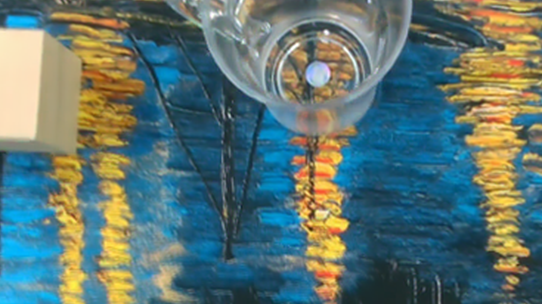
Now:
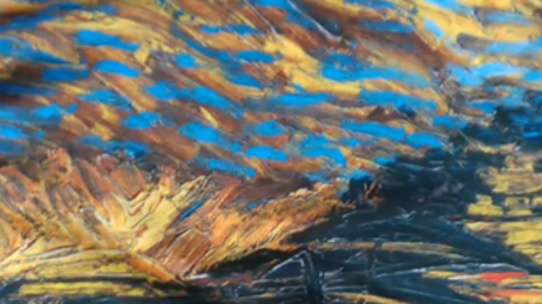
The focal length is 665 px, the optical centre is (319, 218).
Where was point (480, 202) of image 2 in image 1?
out of view
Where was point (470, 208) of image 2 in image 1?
out of view
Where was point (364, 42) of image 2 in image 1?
out of view
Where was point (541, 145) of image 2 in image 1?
out of view
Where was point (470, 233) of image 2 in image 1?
out of view
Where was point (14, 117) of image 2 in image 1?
out of view
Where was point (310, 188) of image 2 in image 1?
out of view
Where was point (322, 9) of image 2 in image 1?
out of view
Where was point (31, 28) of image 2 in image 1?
out of view
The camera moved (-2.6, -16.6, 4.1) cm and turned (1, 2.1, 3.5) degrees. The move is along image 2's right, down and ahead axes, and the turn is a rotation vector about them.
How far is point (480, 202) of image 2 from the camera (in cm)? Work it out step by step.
In image 1: out of view, so can't triangulate
Estimated depth: about 37.8 cm
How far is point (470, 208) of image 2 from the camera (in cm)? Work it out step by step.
In image 1: out of view, so can't triangulate
Estimated depth: about 37.8 cm
